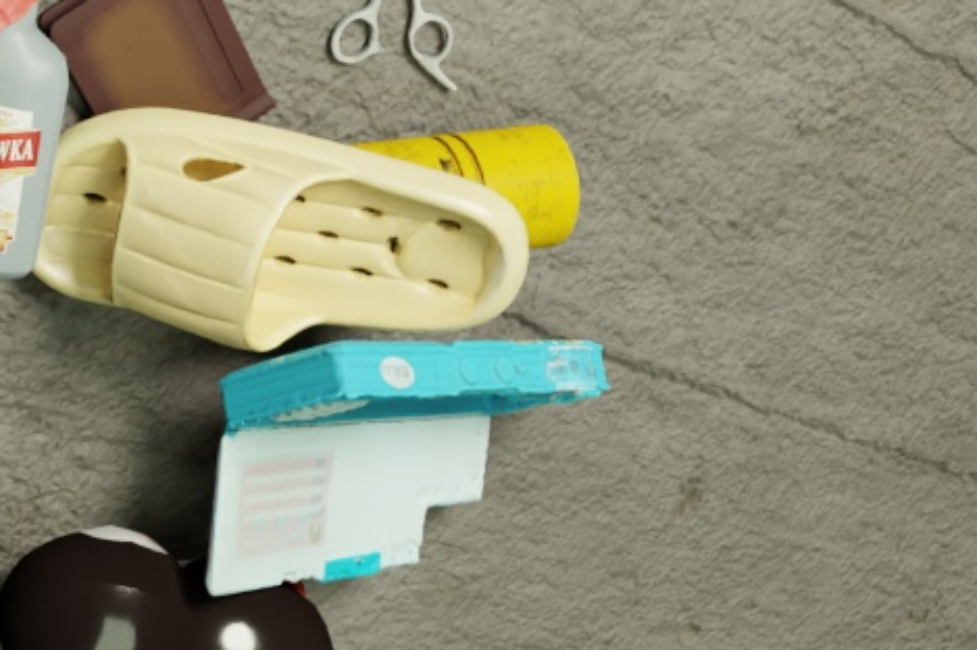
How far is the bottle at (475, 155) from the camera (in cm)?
103.2
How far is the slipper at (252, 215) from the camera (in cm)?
94.8
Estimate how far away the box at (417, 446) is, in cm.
104.9
